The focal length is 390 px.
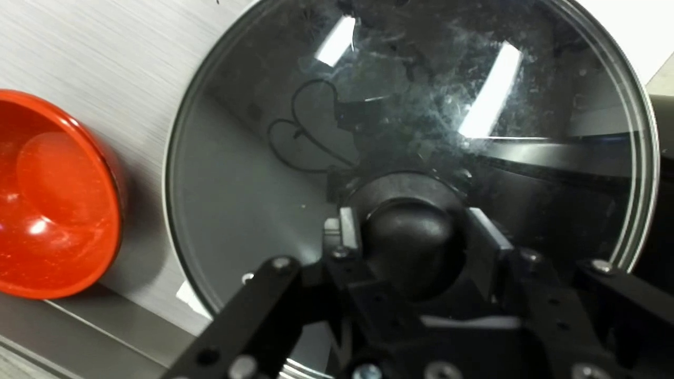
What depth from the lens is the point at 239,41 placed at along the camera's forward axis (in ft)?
0.60

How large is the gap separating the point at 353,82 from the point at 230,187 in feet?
0.27

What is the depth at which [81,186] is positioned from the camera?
0.33 m

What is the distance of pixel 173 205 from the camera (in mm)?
206

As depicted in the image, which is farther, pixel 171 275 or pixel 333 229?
pixel 171 275

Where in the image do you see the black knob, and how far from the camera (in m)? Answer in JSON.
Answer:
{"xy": [408, 231], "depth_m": 0.152}

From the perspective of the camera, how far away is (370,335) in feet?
0.29

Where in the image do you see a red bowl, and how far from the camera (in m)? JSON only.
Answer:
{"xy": [63, 185], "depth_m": 0.334}

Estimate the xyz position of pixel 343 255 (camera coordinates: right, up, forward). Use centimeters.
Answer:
(0.2, -2.1, 12.4)

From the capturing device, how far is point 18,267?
1.038 feet

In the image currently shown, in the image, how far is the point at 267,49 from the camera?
181mm

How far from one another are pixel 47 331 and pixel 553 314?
1.181 feet

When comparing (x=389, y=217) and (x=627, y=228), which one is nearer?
(x=389, y=217)

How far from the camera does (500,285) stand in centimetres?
13.4

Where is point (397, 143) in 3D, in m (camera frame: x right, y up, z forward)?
(0.028, 0.023, 0.185)

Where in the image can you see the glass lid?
[405, 152]

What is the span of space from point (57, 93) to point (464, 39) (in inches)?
12.82

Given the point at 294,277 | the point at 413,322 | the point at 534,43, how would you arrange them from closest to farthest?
the point at 413,322 < the point at 294,277 < the point at 534,43

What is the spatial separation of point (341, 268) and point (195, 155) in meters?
0.12

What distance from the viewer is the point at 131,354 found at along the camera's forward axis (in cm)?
32.2
